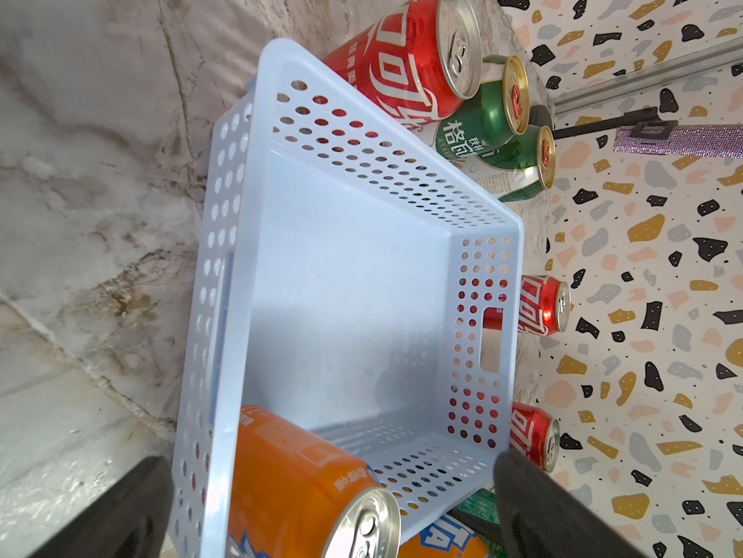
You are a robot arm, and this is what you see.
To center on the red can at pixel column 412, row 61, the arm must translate right.
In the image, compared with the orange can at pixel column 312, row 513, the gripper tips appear higher.
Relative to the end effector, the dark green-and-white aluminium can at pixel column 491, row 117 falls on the right.
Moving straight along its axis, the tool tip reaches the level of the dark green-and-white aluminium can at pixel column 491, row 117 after 0.205 metres.
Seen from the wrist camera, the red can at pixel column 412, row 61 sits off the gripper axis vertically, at 0.106 metres up.
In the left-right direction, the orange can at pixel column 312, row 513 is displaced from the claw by 0.008 metres left.
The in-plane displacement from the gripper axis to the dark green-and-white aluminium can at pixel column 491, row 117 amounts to 0.117 metres right and 0.077 metres up.
